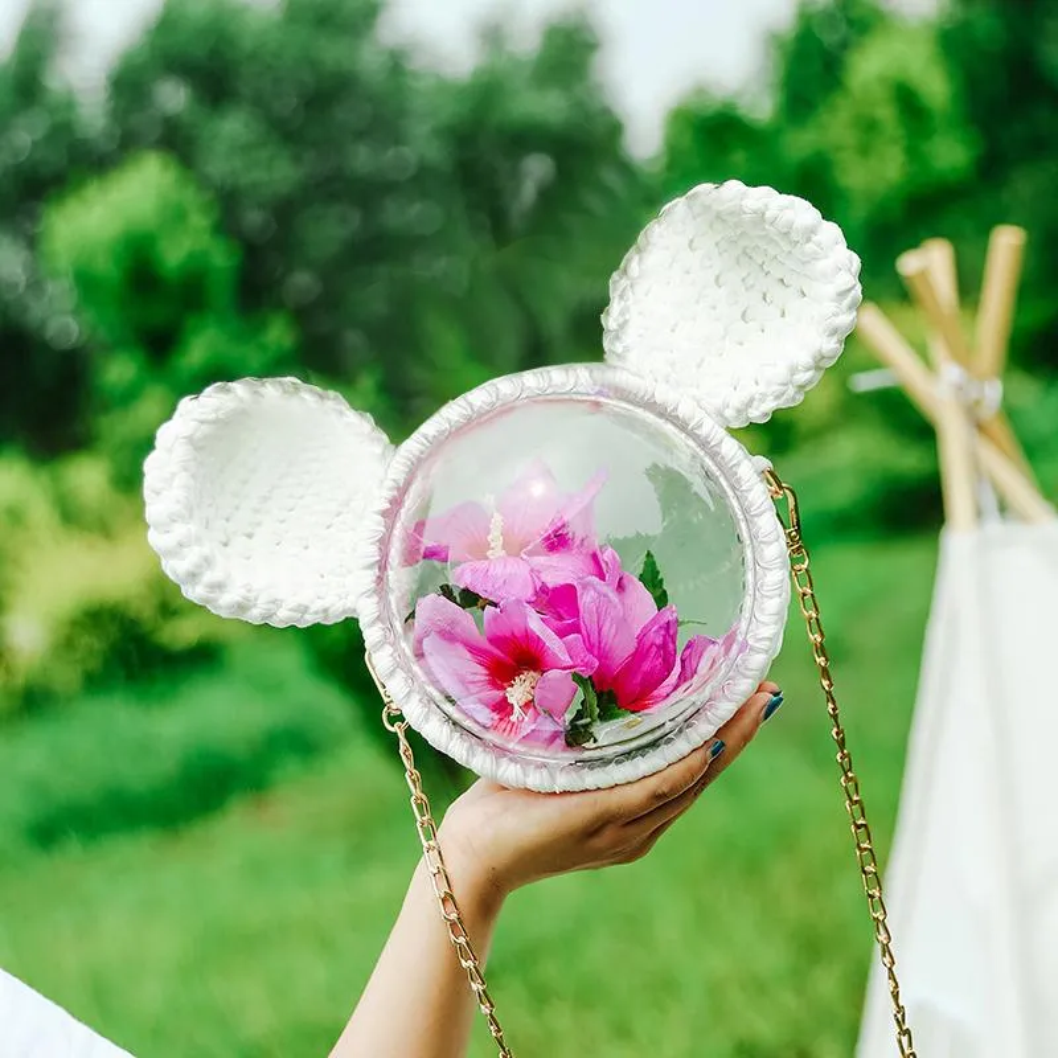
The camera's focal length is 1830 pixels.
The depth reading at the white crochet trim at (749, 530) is 81.3 centimetres.
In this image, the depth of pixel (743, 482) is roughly 81.1 centimetres.
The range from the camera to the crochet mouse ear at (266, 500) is 84.0 centimetres.
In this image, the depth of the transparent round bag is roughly 77.4 centimetres.
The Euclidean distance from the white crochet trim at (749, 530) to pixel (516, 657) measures 12.4 centimetres.
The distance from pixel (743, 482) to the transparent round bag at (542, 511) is 9.8 centimetres.
